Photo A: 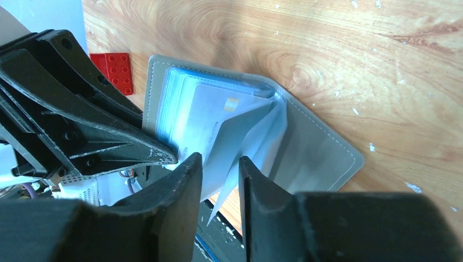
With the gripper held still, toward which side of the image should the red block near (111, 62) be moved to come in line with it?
right
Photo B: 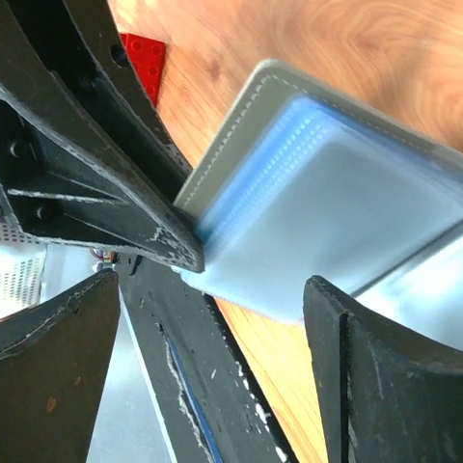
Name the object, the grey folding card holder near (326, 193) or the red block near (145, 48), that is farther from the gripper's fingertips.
the red block
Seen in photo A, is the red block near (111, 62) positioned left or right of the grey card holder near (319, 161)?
left
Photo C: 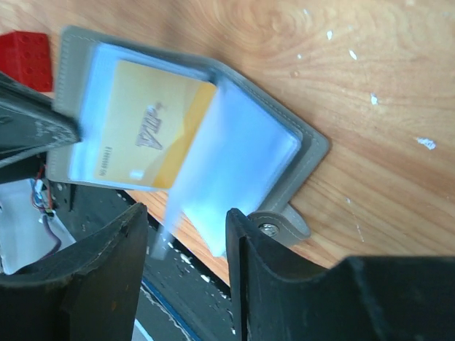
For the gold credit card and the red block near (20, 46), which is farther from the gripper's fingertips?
the red block
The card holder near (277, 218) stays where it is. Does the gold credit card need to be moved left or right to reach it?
right
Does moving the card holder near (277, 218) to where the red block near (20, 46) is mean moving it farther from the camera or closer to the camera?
farther
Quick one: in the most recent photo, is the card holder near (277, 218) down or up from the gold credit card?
down
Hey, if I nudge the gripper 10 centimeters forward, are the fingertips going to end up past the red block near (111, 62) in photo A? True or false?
false
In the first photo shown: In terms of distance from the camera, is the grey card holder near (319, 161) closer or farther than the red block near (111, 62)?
closer
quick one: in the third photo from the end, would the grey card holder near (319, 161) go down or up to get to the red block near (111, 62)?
up
